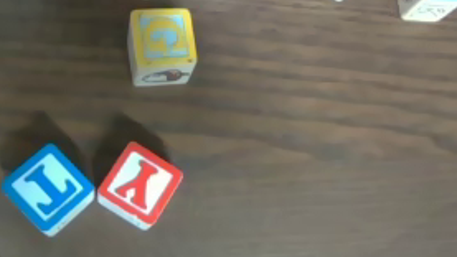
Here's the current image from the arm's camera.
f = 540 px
How wide is the blue block near x=48, y=186, for grasping purposes in cm? Tell me briefly.
Somewhere near 3.0 cm.
